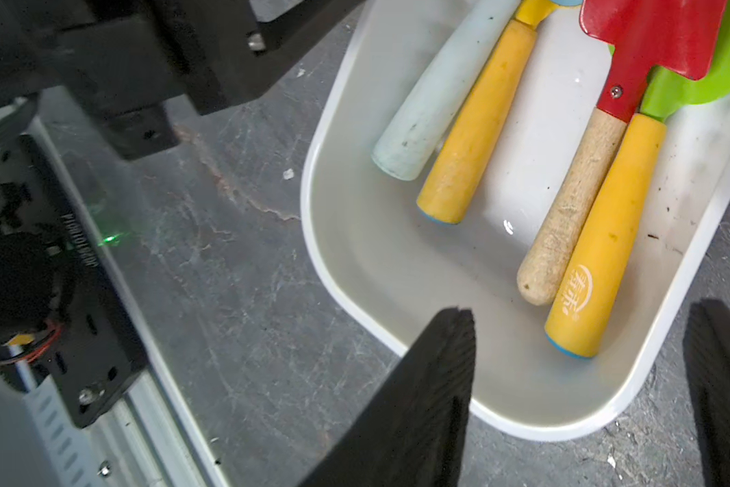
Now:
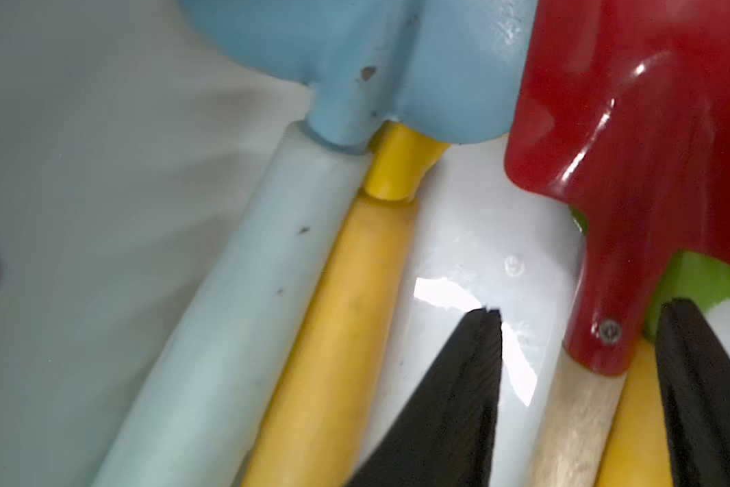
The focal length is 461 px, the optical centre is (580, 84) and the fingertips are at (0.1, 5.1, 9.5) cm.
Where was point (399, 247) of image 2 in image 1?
[526, 46]
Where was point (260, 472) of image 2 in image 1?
[455, 133]
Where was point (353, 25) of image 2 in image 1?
out of view
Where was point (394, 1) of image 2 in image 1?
out of view
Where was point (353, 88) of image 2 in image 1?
out of view
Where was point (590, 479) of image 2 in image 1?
[599, 169]
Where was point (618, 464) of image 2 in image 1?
[612, 165]
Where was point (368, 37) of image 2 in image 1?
out of view
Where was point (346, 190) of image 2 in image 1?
[510, 8]
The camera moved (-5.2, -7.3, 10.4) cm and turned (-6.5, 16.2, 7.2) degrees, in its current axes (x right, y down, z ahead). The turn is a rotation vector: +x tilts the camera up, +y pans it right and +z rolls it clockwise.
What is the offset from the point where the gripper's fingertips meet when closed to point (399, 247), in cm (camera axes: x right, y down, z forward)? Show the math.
Match in image 1: (526, 46)
Lens distortion: small
Corrected for the turn = (526, 46) rotated by (6.5, -16.2, -7.2) degrees = (375, 4)
Disparity in y = 4 - 247 = -243 px
Pixels from centre = 4 - 84 = -80 px
Depth = (focal length · move down - pixels from centre · move ahead) / disparity = (461 · (-7.3) - (-80) · 10.4) / (-243) = (-3365.3 - (-832)) / (-243) = -2533.3 / (-243) = 10.4 cm
Right of the camera ≈ -4.1 cm
Down from the camera ≈ 3.5 cm
From the fingertips = (right, down, depth) - fingertips = (-4.1, 3.5, 10.4) - (0.1, 5.1, 9.5) = (-4.2, -1.6, 0.9) cm
Is that point where the fingertips would close? no
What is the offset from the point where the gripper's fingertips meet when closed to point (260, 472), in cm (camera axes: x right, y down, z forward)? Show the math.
Match in image 1: (455, 133)
Lens distortion: small
Corrected for the turn = (455, 133) rotated by (6.5, -16.2, -7.2) degrees = (306, 109)
Disparity in y = 109 - 472 = -363 px
Pixels from centre = 109 - 84 = 25 px
Depth = (focal length · move down - pixels from centre · move ahead) / disparity = (461 · (-7.3) - 25 · 10.4) / (-363) = (-3365.3 - 260) / (-363) = -3625.3 / (-363) = 10.0 cm
Right of the camera ≈ -7.0 cm
Down from the camera ≈ 7.9 cm
From the fingertips = (right, down, depth) - fingertips = (-7.0, 7.9, 10.0) - (0.1, 5.1, 9.5) = (-7.1, 2.8, 0.5) cm
Is that point where the fingertips would close? no
